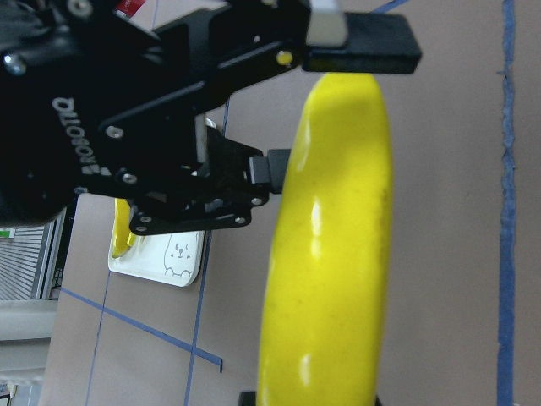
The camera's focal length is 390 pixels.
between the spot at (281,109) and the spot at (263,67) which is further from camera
The spot at (281,109).

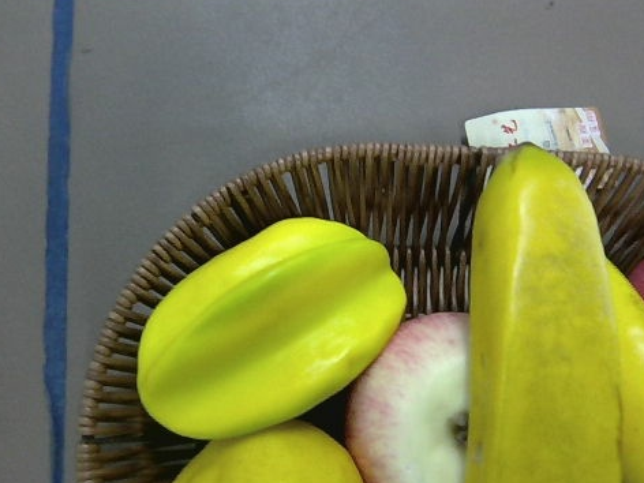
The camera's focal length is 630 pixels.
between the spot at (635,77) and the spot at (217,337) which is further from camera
The spot at (635,77).

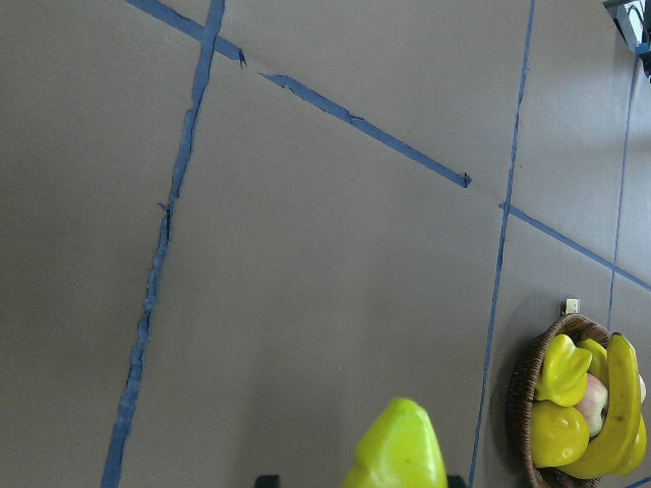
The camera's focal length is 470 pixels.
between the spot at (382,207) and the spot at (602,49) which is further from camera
The spot at (602,49).

